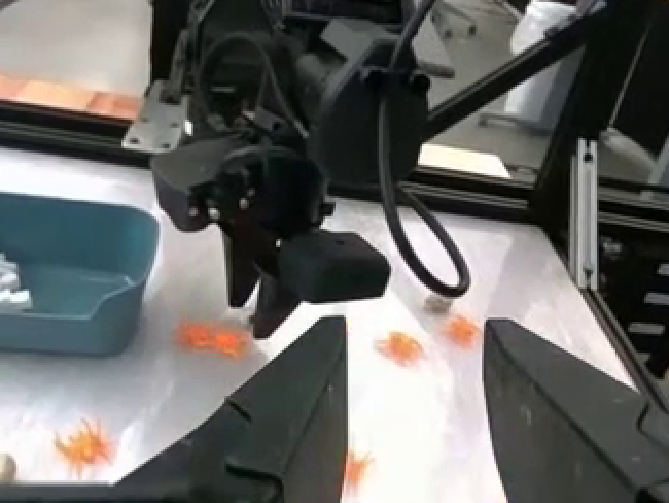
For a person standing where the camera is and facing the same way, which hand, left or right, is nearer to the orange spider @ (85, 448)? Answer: Left.
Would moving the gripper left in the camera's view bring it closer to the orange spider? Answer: Yes.
